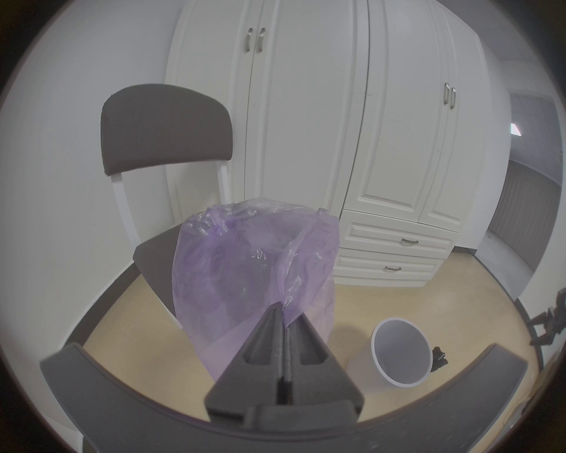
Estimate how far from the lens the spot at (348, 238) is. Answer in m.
0.647
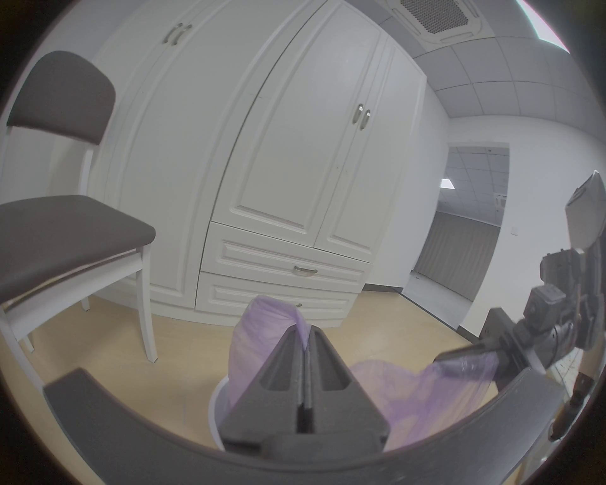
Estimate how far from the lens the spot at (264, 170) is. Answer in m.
0.504
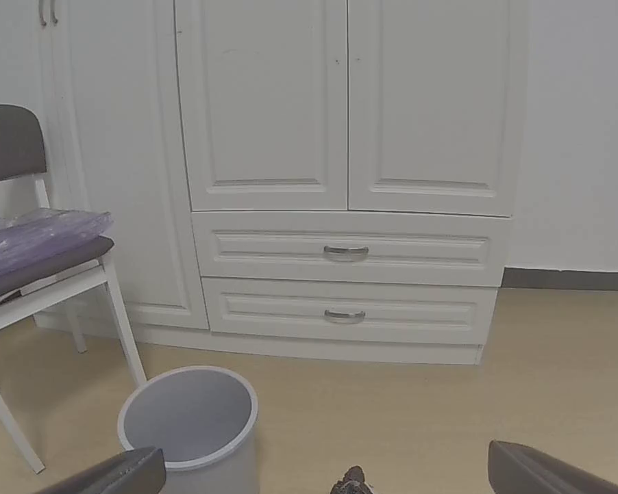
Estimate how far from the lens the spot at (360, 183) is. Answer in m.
0.807
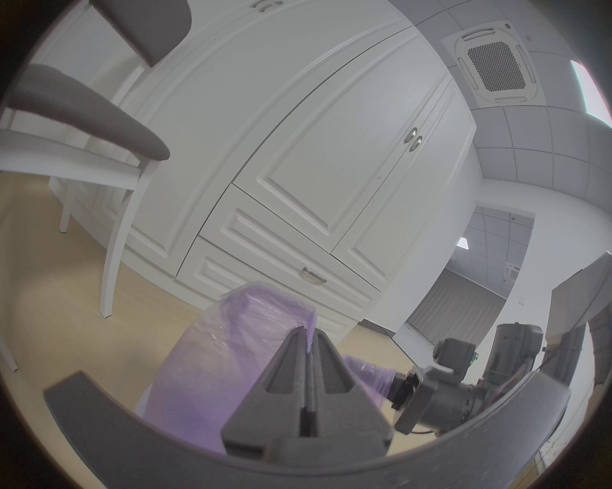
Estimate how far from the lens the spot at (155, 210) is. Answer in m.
0.376
